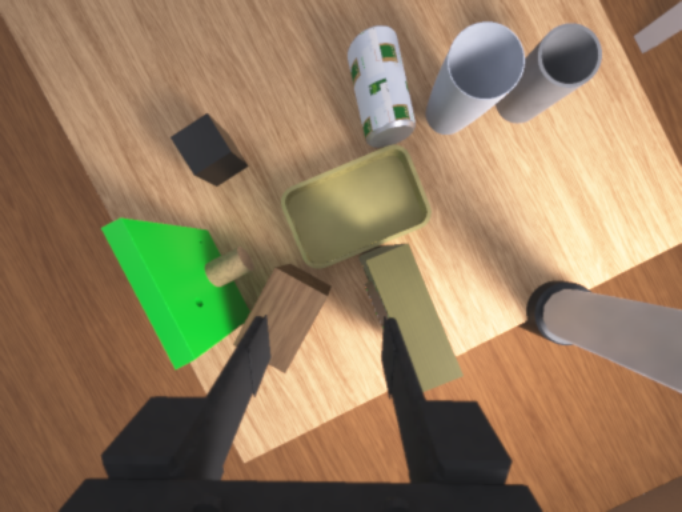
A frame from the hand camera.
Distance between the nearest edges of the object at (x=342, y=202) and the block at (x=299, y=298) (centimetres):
1.4 centimeters
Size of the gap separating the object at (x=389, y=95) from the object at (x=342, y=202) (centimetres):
0.8 centimeters
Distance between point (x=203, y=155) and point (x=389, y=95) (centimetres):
24.1 centimeters
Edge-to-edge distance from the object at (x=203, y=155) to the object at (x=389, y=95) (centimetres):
17.1 centimeters
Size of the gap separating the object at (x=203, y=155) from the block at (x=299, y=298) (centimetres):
15.4 centimeters
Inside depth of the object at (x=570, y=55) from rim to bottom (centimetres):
7.9 centimeters
